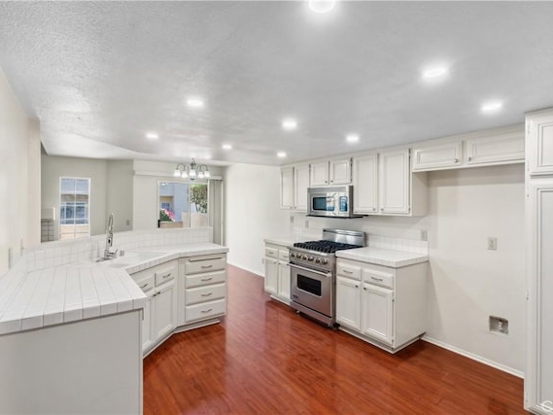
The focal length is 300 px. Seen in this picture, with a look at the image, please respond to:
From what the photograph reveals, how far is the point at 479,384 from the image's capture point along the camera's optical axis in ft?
8.41

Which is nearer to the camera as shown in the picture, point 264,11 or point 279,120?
point 264,11

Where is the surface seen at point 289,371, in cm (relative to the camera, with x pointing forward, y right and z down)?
(275, 12, 151)

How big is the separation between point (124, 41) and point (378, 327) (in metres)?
3.24

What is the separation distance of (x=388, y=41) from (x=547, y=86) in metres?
1.21

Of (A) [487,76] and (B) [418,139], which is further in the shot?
(B) [418,139]

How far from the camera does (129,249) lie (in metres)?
3.57

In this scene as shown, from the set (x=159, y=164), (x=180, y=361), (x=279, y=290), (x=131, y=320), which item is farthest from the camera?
(x=159, y=164)

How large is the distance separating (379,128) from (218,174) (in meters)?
5.69

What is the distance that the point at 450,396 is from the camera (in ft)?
7.88

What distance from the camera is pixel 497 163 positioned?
8.69 feet

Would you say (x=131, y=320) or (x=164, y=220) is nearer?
(x=131, y=320)

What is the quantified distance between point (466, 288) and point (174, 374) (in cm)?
299

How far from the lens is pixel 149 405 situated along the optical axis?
231 centimetres

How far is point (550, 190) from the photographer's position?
208 cm

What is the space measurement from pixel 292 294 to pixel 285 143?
2.16 metres

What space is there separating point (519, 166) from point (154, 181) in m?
6.63

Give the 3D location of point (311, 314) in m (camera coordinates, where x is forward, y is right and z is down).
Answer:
(3.92, 0.46, 1.41)

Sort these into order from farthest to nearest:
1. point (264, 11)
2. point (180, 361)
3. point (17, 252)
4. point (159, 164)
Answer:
point (159, 164) > point (180, 361) > point (17, 252) > point (264, 11)

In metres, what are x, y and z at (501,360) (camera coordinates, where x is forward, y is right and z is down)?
(2.81, 2.15, 1.46)

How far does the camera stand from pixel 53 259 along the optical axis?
262 cm

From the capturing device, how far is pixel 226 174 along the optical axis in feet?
25.4

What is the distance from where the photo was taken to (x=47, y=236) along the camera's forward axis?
20.1ft
